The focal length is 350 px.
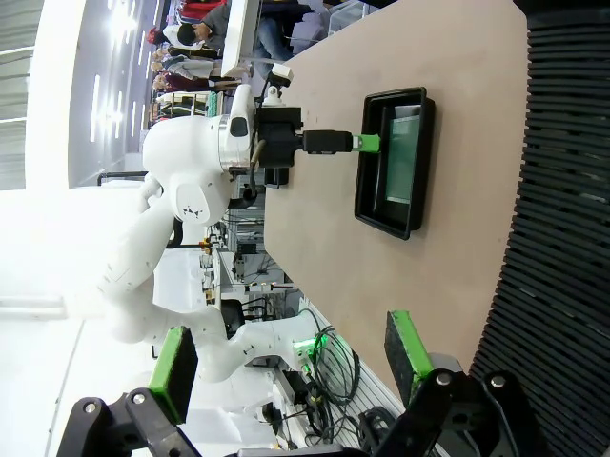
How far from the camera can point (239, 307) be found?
3464 mm

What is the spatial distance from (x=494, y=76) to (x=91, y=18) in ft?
17.10

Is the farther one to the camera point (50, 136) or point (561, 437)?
point (50, 136)

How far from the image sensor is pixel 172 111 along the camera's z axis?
3.67m

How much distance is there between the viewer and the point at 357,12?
2028 millimetres

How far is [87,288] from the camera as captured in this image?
13.705 ft

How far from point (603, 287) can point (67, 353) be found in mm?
4764

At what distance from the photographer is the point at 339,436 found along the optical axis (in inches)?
37.14

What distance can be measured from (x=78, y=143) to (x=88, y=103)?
0.67 meters

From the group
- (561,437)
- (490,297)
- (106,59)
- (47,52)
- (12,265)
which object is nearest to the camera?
(561,437)

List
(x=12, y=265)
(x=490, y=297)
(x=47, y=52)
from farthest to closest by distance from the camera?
(x=12, y=265) > (x=47, y=52) > (x=490, y=297)

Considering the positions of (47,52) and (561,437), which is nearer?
(561,437)

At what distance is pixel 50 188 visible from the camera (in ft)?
11.75

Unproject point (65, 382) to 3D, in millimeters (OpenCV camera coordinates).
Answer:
(-2704, 1628, 2917)

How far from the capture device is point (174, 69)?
4986 millimetres

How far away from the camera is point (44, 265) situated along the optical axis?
3793 millimetres

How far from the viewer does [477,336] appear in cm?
33.8

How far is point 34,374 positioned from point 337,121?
4.29 meters

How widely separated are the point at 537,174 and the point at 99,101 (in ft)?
20.01

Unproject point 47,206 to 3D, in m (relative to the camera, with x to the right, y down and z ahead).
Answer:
(-3.441, -0.402, 3.618)

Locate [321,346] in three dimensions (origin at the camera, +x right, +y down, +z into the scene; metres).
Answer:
(0.044, 0.341, 1.032)

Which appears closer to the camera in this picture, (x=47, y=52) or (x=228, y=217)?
(x=228, y=217)

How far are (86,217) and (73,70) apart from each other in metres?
1.94
